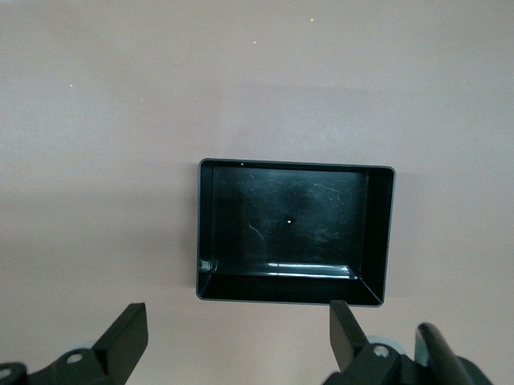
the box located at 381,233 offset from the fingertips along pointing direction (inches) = 15
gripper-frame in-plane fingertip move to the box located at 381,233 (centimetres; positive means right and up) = [23, -5]
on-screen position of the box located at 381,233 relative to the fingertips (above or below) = above
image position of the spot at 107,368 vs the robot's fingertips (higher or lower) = lower
